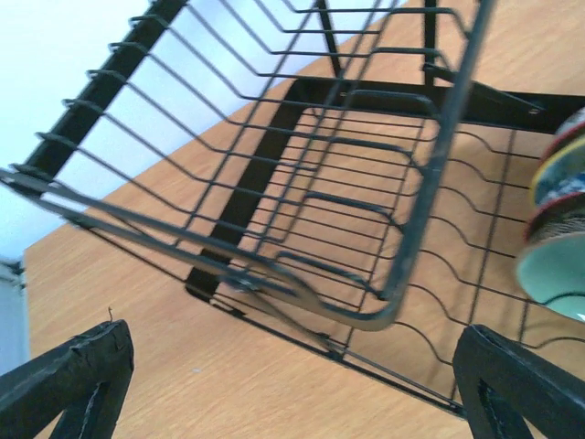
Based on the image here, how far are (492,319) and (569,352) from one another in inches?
2.26

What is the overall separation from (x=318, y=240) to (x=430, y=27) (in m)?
0.224

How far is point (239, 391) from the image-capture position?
1.138ft

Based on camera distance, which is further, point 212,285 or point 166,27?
point 212,285

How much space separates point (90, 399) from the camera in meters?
0.081

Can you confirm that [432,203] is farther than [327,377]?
No

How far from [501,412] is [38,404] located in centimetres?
9.4

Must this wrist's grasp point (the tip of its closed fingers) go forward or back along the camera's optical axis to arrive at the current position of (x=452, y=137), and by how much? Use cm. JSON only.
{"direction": "forward", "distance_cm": 2.9}

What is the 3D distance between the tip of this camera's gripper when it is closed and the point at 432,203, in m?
0.063

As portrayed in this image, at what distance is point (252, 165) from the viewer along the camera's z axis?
420 millimetres

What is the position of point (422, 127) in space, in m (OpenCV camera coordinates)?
(0.150, -0.101, 0.403)

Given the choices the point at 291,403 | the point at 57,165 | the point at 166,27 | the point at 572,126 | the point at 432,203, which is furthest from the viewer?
the point at 291,403

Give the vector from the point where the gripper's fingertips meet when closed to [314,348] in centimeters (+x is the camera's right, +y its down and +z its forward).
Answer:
(2.2, 8.6, 23.0)

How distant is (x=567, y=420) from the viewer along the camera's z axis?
58 mm

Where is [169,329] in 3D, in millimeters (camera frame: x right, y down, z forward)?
(-135, 127, 401)

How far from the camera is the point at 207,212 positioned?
46.0 centimetres

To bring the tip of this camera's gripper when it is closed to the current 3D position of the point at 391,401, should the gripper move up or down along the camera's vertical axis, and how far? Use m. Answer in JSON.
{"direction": "down", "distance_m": 0.125}

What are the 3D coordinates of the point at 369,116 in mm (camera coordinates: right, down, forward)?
(98, -123, 438)

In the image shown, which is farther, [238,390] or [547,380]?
[238,390]

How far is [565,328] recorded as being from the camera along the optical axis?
29.2 centimetres

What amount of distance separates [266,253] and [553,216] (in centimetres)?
26.6

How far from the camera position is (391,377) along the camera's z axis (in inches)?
12.31

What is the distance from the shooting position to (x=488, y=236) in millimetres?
341

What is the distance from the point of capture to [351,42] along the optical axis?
528 mm

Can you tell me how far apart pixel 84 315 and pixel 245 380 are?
23.7 centimetres

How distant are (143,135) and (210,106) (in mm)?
102

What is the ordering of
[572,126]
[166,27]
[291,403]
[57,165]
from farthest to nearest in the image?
[291,403] > [572,126] > [166,27] > [57,165]
